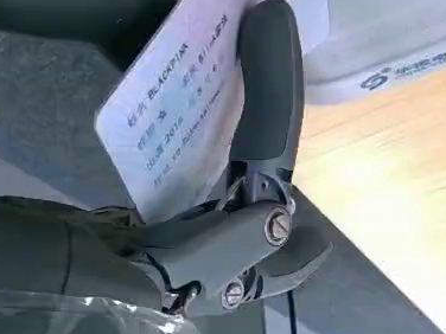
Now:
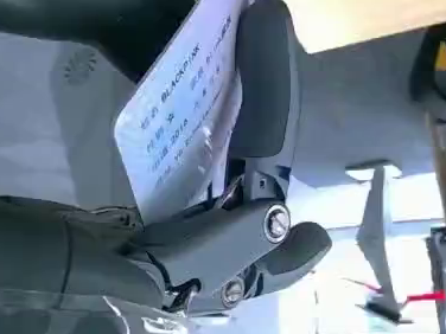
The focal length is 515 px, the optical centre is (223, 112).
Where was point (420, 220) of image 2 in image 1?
out of view
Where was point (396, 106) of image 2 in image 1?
out of view
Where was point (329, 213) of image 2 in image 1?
out of view
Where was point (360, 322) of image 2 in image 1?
out of view
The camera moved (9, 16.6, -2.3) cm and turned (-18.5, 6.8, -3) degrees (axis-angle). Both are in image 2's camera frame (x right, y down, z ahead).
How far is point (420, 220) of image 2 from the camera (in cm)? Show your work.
Same point in image 1: out of view, so can't triangulate
Depth by eye ~ 524.3 cm
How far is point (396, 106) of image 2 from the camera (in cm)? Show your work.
Same point in image 1: out of view, so can't triangulate
Depth by eye ~ 262.4 cm
